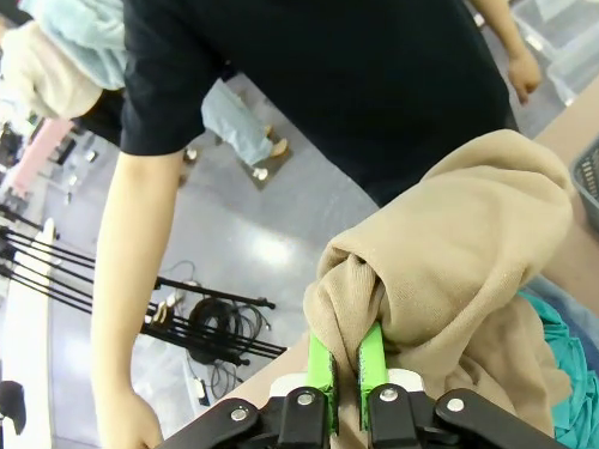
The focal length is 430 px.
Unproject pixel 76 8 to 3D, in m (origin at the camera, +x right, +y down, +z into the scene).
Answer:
(-0.797, -0.740, 1.260)

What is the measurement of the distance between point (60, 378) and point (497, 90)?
12.256 ft

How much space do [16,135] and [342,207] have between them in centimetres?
524.7

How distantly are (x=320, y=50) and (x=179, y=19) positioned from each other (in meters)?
0.17

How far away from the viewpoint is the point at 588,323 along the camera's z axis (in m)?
0.44

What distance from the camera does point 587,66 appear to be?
4.407 feet

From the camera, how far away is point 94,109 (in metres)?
2.35

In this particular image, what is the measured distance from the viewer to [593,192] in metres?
0.48

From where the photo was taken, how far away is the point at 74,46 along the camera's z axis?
137.1 cm

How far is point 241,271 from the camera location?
222.8cm

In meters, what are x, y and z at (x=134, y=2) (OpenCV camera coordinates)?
(-0.184, -0.239, 0.413)

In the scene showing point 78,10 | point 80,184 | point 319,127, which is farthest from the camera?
point 80,184

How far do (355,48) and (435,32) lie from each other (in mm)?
118

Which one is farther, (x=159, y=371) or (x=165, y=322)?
(x=159, y=371)

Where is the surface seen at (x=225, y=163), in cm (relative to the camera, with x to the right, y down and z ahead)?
(-46.1, -37.8, 268.2)

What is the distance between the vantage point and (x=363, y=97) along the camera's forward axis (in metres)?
0.55

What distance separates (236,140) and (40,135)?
2.31 metres

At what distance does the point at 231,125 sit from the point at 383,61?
1.62 meters

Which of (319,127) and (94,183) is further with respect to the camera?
(94,183)

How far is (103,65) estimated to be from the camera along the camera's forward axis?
1515 millimetres

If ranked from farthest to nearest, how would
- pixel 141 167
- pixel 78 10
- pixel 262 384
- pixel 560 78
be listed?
pixel 560 78, pixel 78 10, pixel 262 384, pixel 141 167

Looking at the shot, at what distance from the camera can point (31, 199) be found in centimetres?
479.0

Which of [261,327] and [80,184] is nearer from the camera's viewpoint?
[261,327]
